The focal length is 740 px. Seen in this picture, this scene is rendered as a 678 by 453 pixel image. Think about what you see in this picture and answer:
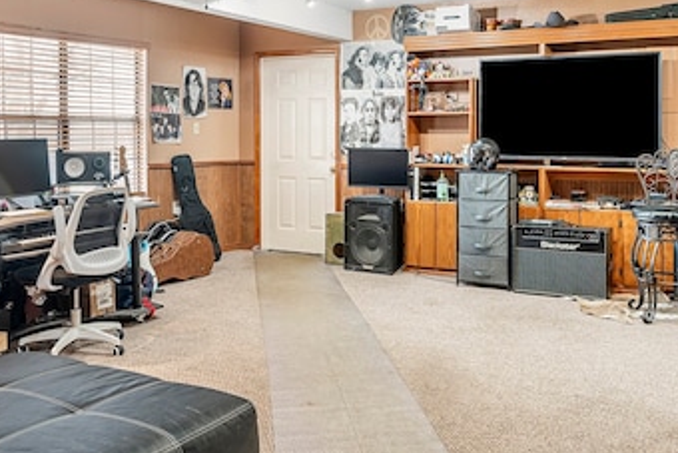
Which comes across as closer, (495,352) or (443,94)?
(495,352)

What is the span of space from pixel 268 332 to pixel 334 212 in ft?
9.86

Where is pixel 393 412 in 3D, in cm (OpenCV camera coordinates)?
(25, 84, 338)

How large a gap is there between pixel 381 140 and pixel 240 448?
5.63 meters

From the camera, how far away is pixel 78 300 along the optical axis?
15.9 ft

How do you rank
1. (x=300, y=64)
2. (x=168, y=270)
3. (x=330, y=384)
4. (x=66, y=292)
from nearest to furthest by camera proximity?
(x=330, y=384), (x=66, y=292), (x=168, y=270), (x=300, y=64)

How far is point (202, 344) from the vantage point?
4524mm

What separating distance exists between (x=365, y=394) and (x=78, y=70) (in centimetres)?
394

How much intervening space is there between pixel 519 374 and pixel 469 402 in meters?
0.53

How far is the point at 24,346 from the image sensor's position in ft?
14.7

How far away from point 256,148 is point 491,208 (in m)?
2.97

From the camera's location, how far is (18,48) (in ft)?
18.3

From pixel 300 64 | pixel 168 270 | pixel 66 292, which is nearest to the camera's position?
pixel 66 292

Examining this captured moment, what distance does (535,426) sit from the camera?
3157 millimetres

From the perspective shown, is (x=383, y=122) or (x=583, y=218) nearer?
(x=583, y=218)

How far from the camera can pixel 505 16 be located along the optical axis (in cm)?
677

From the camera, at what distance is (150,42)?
677cm

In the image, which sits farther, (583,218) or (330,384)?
(583,218)

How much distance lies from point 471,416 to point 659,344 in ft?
5.81

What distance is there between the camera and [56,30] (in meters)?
5.82

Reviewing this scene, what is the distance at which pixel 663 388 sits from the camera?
3.64 meters

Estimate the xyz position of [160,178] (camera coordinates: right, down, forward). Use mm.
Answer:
(-1655, -445, 6967)

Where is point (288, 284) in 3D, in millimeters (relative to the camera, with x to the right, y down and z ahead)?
(-434, 497, 6411)
